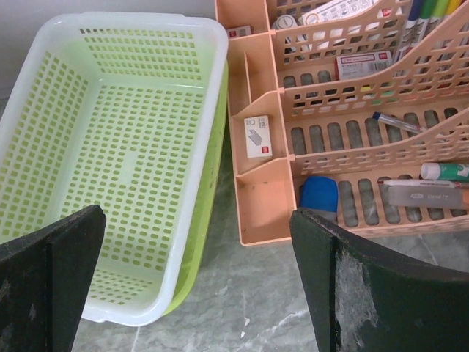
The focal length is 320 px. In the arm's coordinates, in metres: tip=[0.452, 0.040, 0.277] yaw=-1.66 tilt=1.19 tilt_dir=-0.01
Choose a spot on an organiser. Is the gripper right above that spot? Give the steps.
Organiser: at (445, 89)
Where the gripper would land: (246, 254)
Error right in the picture ≈ 0.249 m
Error up in the picture ≈ 0.185 m
Picture right, in the arm's axes = (cos(yaw), sin(yaw)) = (cos(-1.66), sin(-1.66)) = (-0.089, -0.996)
Picture up, in the arm's axes = (-sin(yaw), cos(yaw)) = (0.996, -0.089)
Move = error right × picture right + error up × picture up = 0.249 × (-0.089, -0.996) + 0.185 × (0.996, -0.089) = (0.162, -0.264) m
Goal = tip + move = (0.452, 0.040) + (0.162, -0.264) = (0.614, -0.224) m
Distance to move = √(0.162² + (-0.264)²) = 0.310 m
Lined up (within 0.02 m)? 0.310 ≥ 0.02, so no
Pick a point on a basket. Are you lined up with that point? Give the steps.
Basket: at (102, 136)
Where the gripper would land: (246, 254)
Error right in the picture ≈ -0.205 m
Error up in the picture ≈ 0.172 m
Picture right, in the arm's axes = (cos(yaw), sin(yaw)) = (cos(-1.66), sin(-1.66)) = (-0.089, -0.996)
Picture up, in the arm's axes = (-sin(yaw), cos(yaw)) = (0.996, -0.089)
Move = error right × picture right + error up × picture up = -0.205 × (-0.089, -0.996) + 0.172 × (0.996, -0.089) = (0.190, 0.189) m
Goal = tip + move = (0.452, 0.040) + (0.190, 0.189) = (0.642, 0.229) m
Distance to move = √(0.190² + 0.189²) = 0.268 m
Lined up (within 0.02 m)? 0.268 ≥ 0.02, so no
